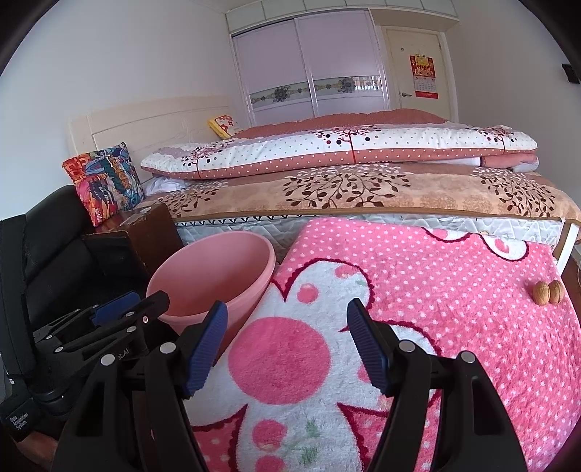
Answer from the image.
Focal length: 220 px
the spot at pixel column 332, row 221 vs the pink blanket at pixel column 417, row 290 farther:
spot at pixel column 332, row 221
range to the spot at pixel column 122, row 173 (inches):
32.2
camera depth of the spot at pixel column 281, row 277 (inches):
12.2
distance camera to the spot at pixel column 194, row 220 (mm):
671
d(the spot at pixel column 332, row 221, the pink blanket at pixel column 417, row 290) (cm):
20.6
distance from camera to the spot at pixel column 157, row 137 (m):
1.133
